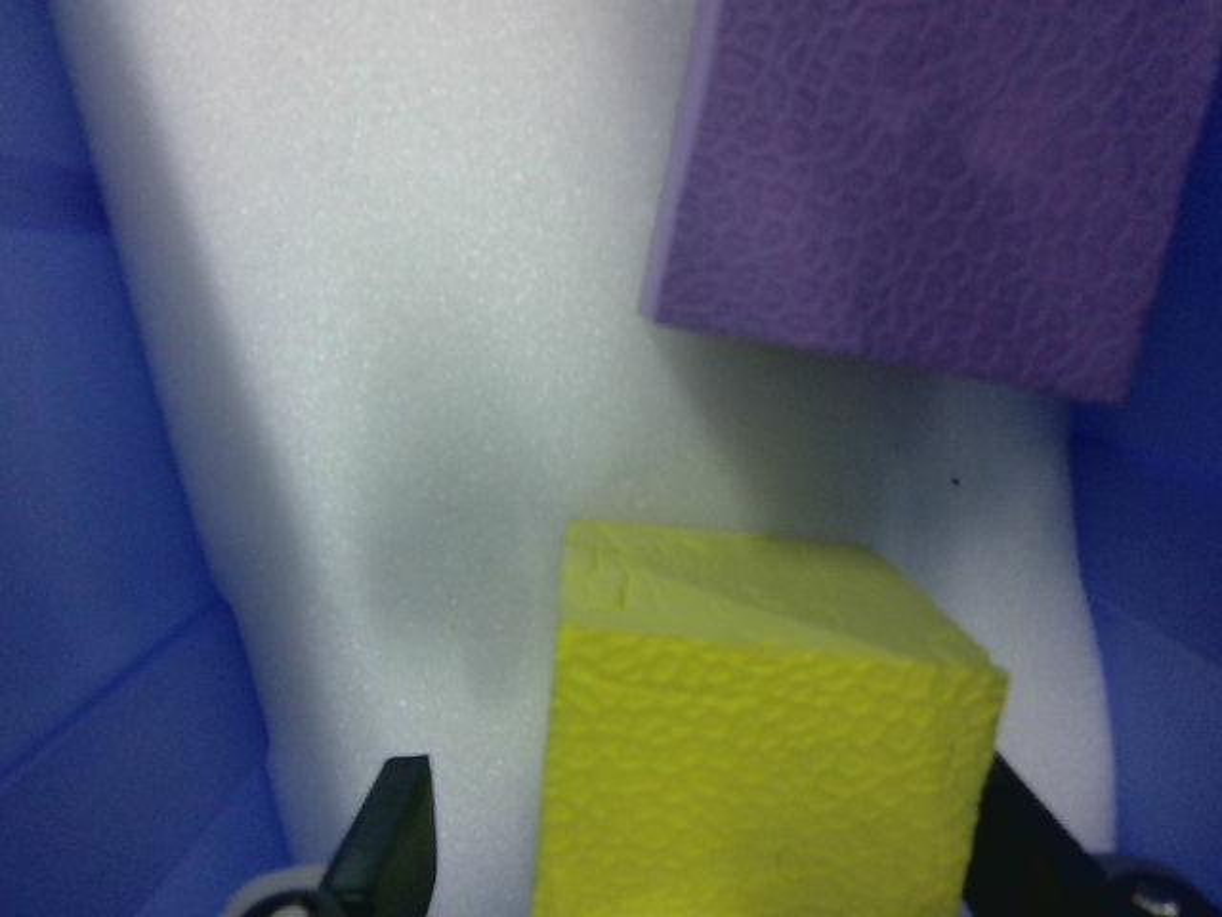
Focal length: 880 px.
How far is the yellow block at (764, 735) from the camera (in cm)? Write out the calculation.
Actual size ≈ 5.8 cm
Opposite edges: (549, 717), (989, 755)
Size in pixels = sqrt((989 - 549)^2 + (755 - 717)^2) = 442 px
Depth = focal length * actual size / size in pixels = 880 * 5.8 / 442 = 11.5 cm
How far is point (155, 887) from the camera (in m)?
0.142
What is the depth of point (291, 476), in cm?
17.4
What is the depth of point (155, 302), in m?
0.167
